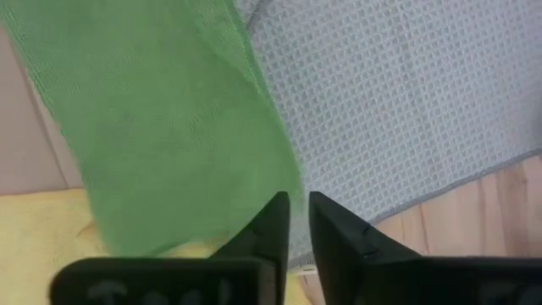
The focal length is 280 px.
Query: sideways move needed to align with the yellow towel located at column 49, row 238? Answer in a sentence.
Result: My estimate is 17.3 cm to the left.
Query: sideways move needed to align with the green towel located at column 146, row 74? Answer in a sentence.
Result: My estimate is 10.3 cm to the left.
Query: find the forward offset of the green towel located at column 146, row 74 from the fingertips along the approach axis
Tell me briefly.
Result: About 11.1 cm along the axis.
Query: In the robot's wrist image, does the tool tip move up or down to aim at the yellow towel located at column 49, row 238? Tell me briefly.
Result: Down, as the camera sees it.
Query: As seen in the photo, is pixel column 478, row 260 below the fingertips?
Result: Yep.
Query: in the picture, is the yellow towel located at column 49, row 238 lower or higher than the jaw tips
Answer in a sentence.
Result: The yellow towel located at column 49, row 238 is lower in the picture.
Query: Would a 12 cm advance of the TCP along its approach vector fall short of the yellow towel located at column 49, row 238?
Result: Nope.
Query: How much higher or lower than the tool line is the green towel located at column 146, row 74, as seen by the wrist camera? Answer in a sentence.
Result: Jog 4.0 cm up.
